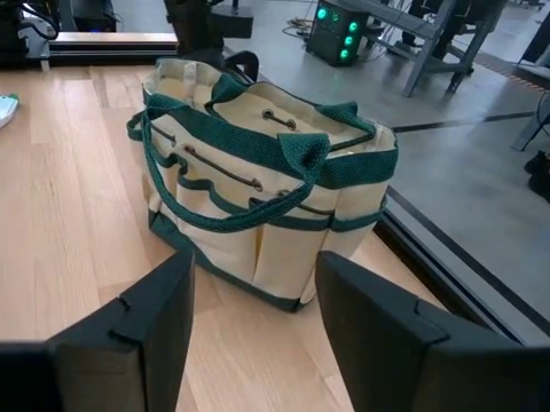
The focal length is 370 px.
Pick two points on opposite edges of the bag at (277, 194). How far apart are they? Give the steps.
Physical size ≈ 17.1 cm
Edge pixels: (144, 156), (375, 222)
Apparent size = √((375 − 144)² + (222 − 156)²) = 240 px
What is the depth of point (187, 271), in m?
0.09
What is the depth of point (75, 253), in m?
0.33
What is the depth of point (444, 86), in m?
3.31
